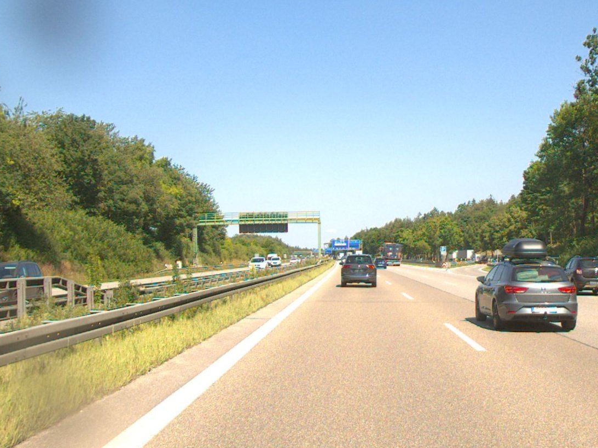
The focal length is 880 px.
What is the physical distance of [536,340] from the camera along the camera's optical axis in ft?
51.3

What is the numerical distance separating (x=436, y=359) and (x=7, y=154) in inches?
2377

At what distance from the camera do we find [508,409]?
28.3ft

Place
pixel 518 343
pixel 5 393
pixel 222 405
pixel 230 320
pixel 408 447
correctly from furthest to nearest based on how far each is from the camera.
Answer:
pixel 230 320 → pixel 518 343 → pixel 222 405 → pixel 5 393 → pixel 408 447

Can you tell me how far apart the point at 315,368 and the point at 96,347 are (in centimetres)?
283

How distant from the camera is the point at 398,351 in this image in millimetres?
13876

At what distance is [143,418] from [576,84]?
69.0 metres

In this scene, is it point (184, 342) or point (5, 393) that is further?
point (184, 342)

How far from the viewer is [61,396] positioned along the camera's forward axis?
845 centimetres

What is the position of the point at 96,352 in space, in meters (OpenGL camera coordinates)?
(-2.40, -1.46, -10.70)

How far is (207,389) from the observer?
32.5 ft

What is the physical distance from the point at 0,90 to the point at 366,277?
3932cm

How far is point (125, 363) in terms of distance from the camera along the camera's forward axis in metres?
10.7

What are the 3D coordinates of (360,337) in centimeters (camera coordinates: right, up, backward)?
(114, -201, -1626)

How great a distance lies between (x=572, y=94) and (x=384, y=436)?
68.3m

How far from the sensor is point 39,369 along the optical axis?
9797mm

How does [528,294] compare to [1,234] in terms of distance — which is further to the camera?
[1,234]

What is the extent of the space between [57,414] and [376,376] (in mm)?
4210

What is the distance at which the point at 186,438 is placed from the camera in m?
7.28

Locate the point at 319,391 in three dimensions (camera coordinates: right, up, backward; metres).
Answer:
(0.23, -1.78, -9.82)

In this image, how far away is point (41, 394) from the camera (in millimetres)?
8287

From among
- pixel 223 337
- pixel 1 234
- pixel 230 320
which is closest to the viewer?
pixel 223 337

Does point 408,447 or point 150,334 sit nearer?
point 408,447
